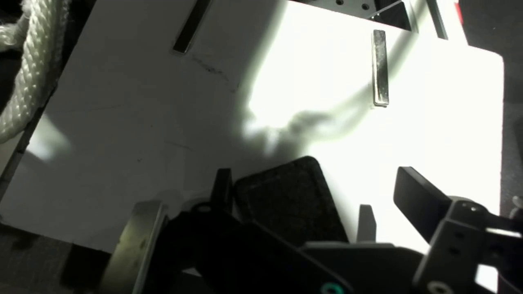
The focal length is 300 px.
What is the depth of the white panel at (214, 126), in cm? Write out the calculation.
Real span ~ 30.6 cm
Edges: (36, 126), (502, 126)
Span in pixels = 502 - 36 = 466 px
Depth = focal length * real span / span in pixels = 300 * 30.6 / 466 = 19.7 cm
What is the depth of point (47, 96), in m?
0.21
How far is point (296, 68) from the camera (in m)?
0.21
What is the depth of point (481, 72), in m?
0.22
